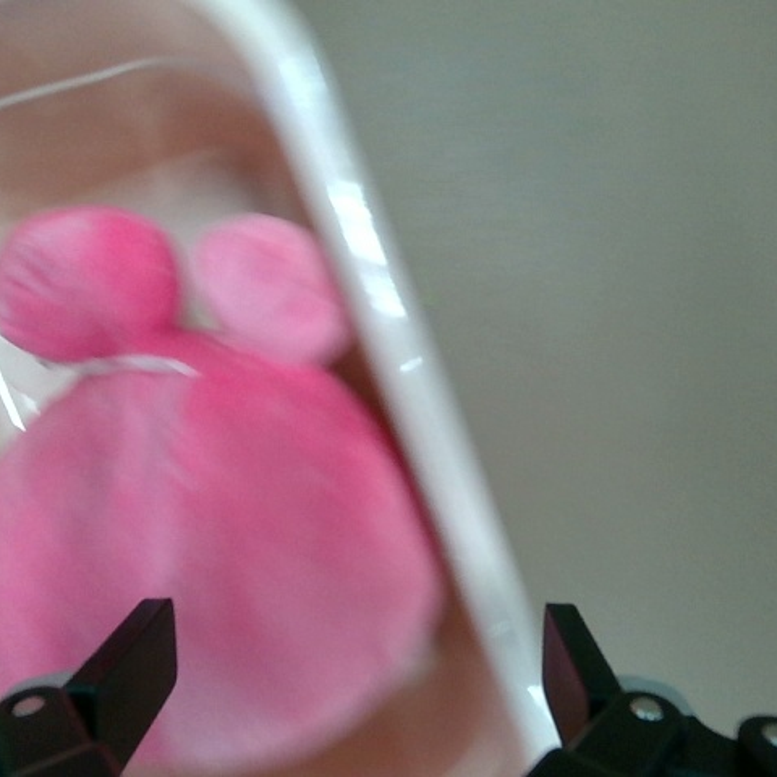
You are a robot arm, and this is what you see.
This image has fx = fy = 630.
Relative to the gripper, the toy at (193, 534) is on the left.
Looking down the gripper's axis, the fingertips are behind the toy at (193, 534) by 4.2 cm.
